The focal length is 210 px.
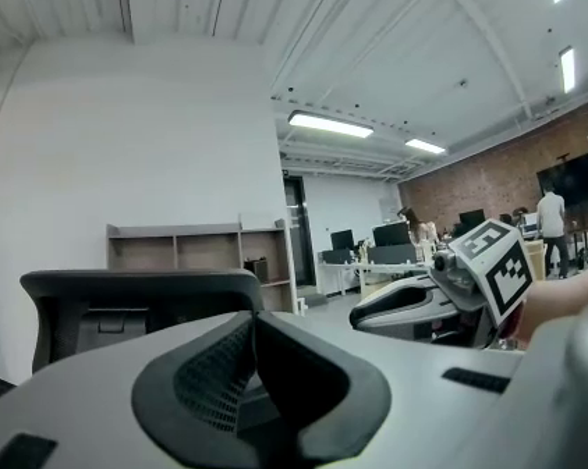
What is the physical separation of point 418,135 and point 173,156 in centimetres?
430.3

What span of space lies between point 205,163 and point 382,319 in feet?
3.74

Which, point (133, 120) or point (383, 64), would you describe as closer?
point (133, 120)

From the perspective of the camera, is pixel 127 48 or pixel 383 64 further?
pixel 383 64

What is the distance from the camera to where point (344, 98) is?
7.563ft

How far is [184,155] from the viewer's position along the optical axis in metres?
1.00

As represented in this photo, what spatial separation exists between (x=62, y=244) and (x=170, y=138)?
82.2cm

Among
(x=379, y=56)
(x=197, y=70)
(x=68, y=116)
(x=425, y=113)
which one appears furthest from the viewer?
(x=425, y=113)

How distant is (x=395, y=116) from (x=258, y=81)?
249.0cm

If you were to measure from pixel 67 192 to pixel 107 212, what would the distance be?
26.2 centimetres

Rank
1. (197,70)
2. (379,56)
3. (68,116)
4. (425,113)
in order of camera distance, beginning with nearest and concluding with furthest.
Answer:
(68,116), (197,70), (379,56), (425,113)

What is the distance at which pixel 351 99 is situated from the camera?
2353mm

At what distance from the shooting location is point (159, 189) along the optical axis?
929mm

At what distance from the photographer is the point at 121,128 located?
827 mm

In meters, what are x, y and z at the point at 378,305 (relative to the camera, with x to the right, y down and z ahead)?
(0.106, 0.088, 0.257)

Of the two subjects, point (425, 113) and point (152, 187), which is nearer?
point (152, 187)

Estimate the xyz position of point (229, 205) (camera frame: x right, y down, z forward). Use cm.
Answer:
(-35.6, -16.1, 111.1)

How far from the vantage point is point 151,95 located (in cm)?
91.2

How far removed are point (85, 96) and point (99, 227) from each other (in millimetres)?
834

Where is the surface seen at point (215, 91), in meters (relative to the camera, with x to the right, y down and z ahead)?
(-0.487, -0.944, 1.121)

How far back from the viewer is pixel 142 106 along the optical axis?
88.7 centimetres

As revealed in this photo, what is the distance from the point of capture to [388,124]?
10.153 feet

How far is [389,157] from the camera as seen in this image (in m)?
4.11
